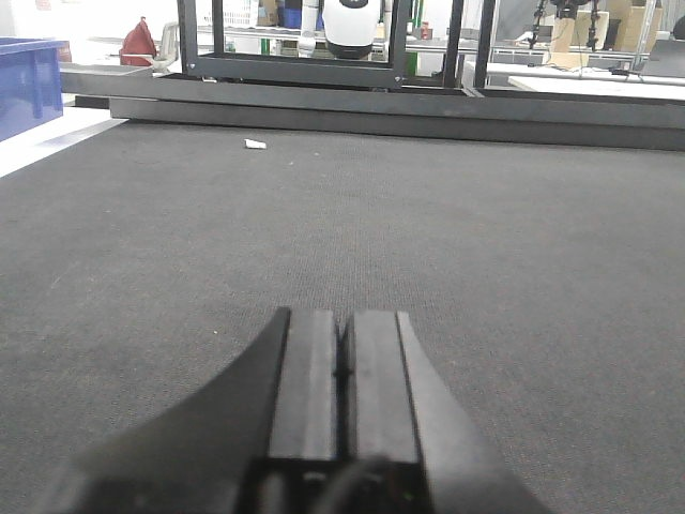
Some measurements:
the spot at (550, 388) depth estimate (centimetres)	33.1
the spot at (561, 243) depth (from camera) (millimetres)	550
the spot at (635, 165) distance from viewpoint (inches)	33.5
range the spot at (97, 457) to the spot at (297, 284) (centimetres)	37.1
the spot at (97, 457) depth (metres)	0.066
